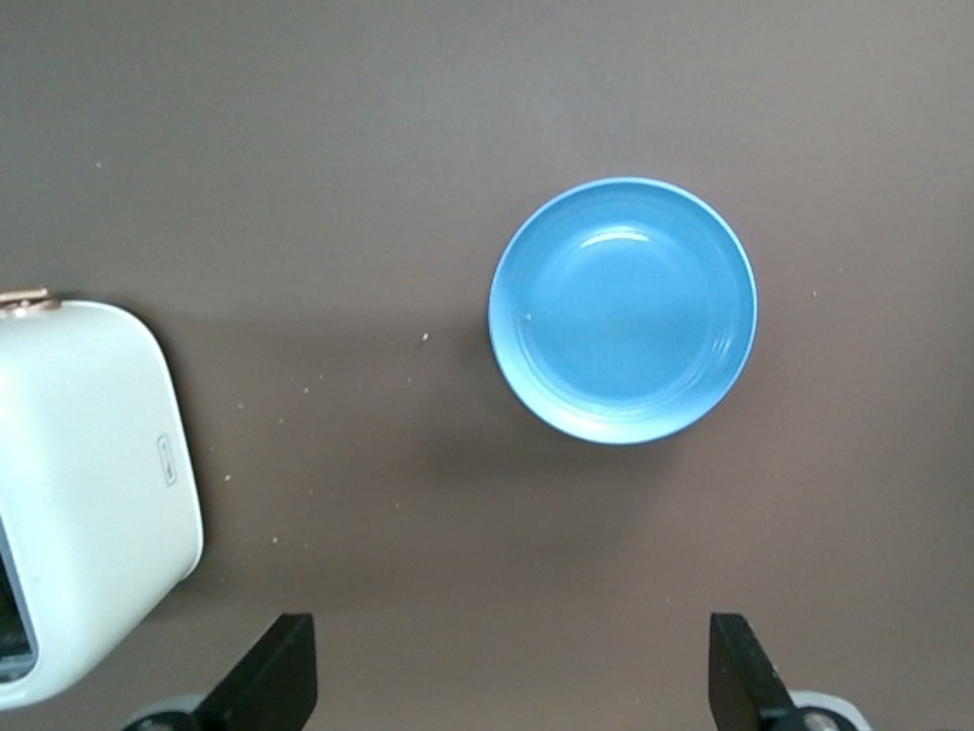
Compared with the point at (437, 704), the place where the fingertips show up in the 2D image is higher.
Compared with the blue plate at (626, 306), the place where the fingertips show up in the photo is lower.
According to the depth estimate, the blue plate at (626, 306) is 0.510 metres from the camera.
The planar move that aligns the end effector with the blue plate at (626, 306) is 0.062 metres to the right and 0.084 metres up.
